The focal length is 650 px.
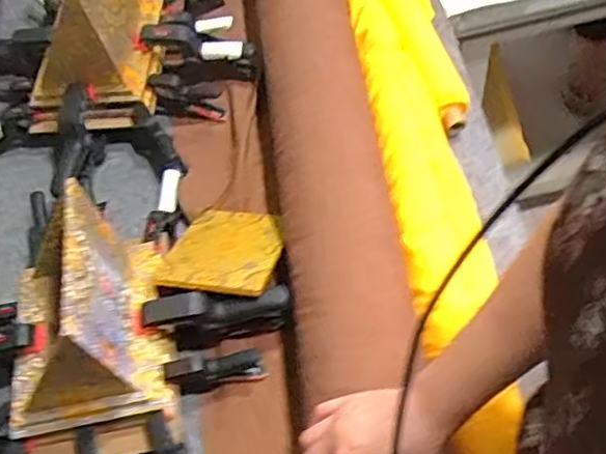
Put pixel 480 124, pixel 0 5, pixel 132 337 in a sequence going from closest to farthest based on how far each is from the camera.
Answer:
pixel 132 337 < pixel 480 124 < pixel 0 5

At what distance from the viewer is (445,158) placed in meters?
0.801

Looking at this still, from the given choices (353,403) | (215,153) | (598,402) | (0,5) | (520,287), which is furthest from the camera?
(0,5)

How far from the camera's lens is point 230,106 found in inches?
37.08

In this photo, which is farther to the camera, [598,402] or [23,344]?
[23,344]

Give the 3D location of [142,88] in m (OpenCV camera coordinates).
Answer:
(-0.221, -0.191, 0.893)

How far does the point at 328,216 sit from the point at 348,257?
0.209 ft

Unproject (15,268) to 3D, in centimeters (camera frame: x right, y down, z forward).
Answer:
(-38.9, 5.7, 87.2)

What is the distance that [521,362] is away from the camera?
0.505m

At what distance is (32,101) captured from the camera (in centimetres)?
91.0

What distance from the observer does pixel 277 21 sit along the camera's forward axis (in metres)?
0.889

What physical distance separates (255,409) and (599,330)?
542mm

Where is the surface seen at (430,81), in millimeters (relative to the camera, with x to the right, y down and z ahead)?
(167, -192, 864)

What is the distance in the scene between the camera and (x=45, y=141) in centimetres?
94.5

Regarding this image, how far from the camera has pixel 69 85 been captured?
882 millimetres

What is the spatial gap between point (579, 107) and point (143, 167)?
1.282 meters

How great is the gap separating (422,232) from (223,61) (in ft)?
1.273

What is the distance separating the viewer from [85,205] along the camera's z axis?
631 millimetres

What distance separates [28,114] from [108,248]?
0.361 m

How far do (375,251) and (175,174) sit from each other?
11.34 inches

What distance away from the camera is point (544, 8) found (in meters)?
0.985

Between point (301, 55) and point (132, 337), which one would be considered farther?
point (301, 55)

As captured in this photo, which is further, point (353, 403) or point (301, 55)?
point (301, 55)
